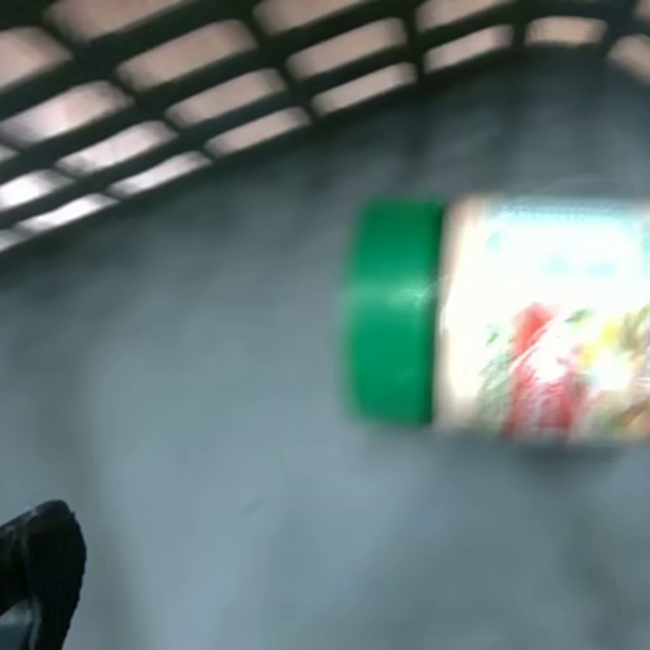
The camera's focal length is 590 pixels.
The side offset from the fingertips to the jar works out to 0.041 m to the right.
Depth-wise, along the approach, the jar lies in front of the fingers by 0.077 m.
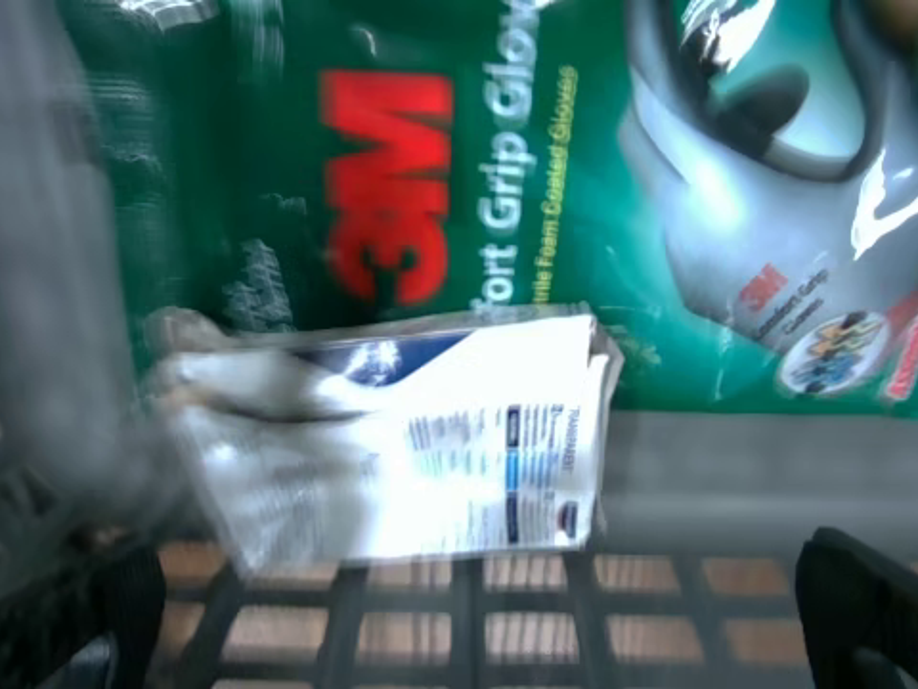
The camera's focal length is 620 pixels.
The side offset from the fingertips to the packet @ (349, 159) works out to 0.035 m to the left.
Depth-wise, along the approach, the packet @ (349, 159) lies in front of the fingers by 0.096 m.
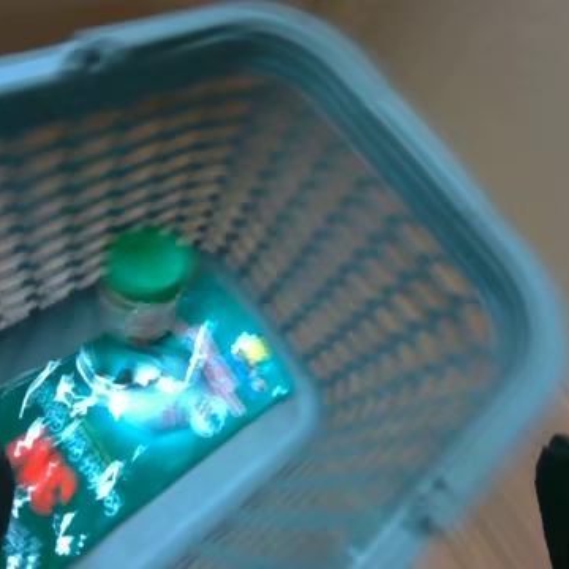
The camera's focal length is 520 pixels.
The side offset from the fingertips to the jar works out to 0.097 m to the left.
Depth-wise, along the approach, the jar lies in front of the fingers by 0.278 m.
